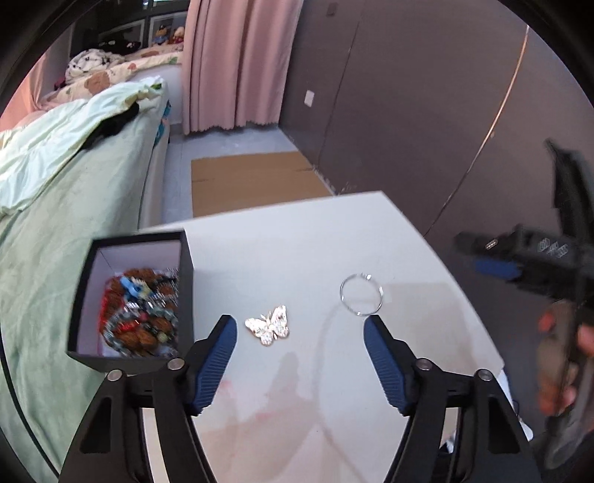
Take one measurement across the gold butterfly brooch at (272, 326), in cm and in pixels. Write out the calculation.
Real span ≈ 3.5 cm
Endpoints: (253, 334), (287, 320)
Span in the image = √((287 - 253)² + (334 - 320)²) = 37 px
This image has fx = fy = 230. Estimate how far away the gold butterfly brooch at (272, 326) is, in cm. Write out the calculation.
Depth = focal length × real span / span in the image = 230 × 3.5 / 37 = 21.8 cm
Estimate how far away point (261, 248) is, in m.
0.265
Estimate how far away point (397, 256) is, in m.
0.296
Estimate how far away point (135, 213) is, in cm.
38.2
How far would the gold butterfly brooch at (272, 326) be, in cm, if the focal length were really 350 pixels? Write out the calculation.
Depth = focal length × real span / span in the image = 350 × 3.5 / 37 = 33.1 cm
